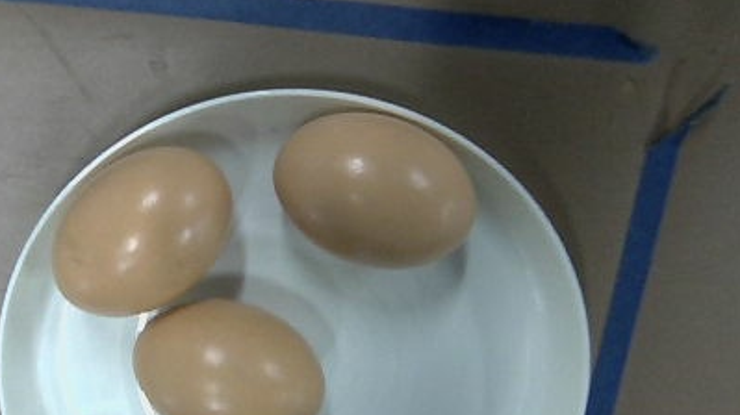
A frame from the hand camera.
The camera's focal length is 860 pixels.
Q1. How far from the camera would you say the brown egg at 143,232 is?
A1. The camera is 23.4cm from the brown egg at 143,232.

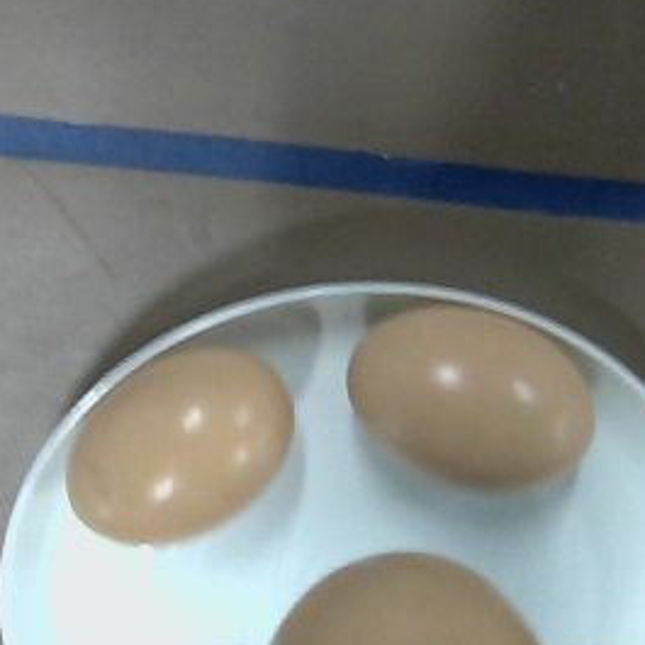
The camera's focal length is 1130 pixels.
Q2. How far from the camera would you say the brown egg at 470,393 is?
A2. The camera is 24.8cm from the brown egg at 470,393.

